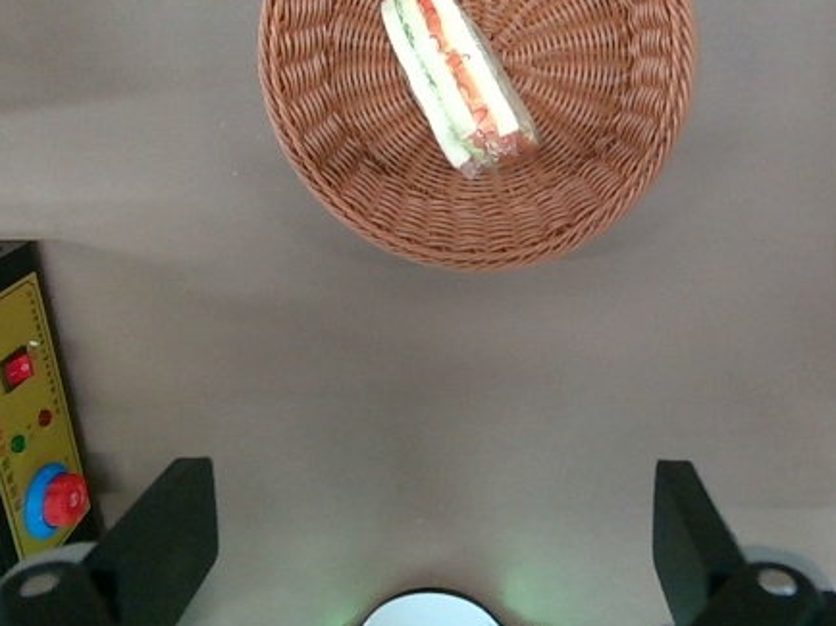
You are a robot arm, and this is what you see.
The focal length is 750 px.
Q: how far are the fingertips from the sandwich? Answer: 0.334 m, roughly.
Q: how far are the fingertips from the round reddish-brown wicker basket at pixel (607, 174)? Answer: 0.403 m, roughly.
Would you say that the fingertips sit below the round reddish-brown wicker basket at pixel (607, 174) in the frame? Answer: Yes.
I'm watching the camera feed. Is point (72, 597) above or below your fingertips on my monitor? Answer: In the image, point (72, 597) is below the fingertips.
